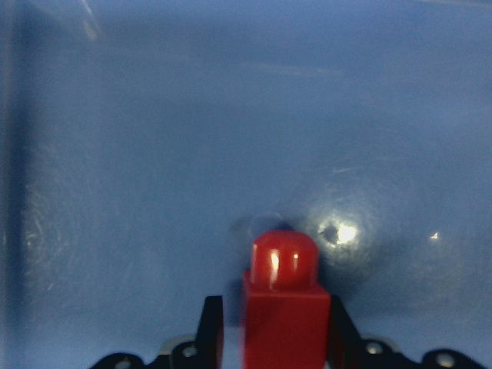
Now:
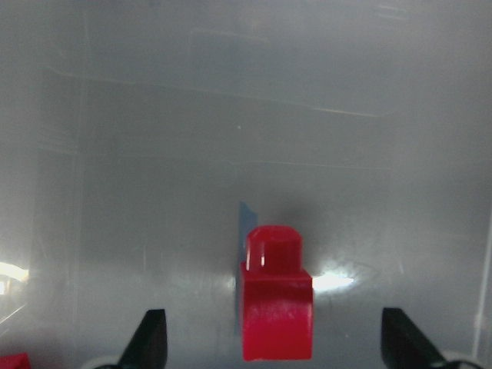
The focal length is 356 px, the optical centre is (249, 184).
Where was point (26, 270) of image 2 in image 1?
out of view
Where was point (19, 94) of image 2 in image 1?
out of view
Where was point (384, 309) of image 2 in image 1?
on the gripper
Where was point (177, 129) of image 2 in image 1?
out of view
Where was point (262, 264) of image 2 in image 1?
moved
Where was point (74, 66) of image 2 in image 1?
out of view
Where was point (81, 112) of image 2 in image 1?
out of view
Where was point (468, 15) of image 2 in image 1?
out of view
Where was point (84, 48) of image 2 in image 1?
out of view
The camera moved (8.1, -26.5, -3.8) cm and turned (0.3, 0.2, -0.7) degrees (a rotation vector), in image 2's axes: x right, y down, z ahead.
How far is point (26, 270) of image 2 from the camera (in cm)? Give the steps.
Same point in image 1: out of view, so can't triangulate
Depth ≈ 18.0 cm
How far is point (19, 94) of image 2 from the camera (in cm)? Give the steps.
Same point in image 1: out of view, so can't triangulate
Depth ≈ 17.4 cm
